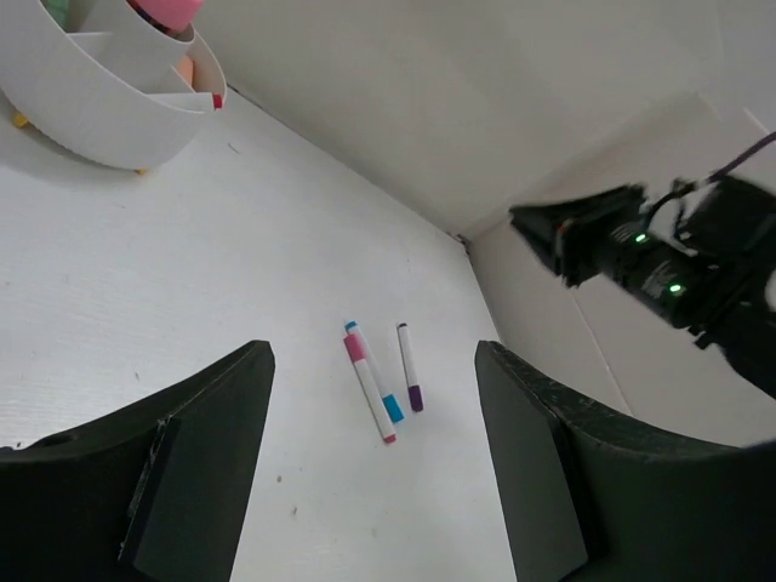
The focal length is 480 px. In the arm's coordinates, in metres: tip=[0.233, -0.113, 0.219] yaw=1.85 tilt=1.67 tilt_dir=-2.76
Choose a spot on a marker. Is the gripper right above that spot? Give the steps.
Marker: at (354, 344)
Spot straight below the gripper: (75, 534)
Error right in the image: about 0.180 m
Error up in the image: about 0.247 m
Image right, in the arm's axes = (cos(yaw), sin(yaw)) = (cos(1.85), sin(1.85)) = (-0.276, 0.961)
Image up, in the arm's axes = (-sin(yaw), cos(yaw)) = (-0.961, -0.276)
Move = error right * image right + error up * image up = 0.180 * (-0.276, 0.961) + 0.247 * (-0.961, -0.276) = (-0.287, 0.105) m
New position = tip + move = (0.233, -0.113) + (-0.287, 0.105) = (-0.054, -0.008) m
Length of the move = sqrt((-0.287)^2 + 0.105^2) = 0.306 m
Lined up (within 0.02 m)? 0.306 >= 0.02, so no
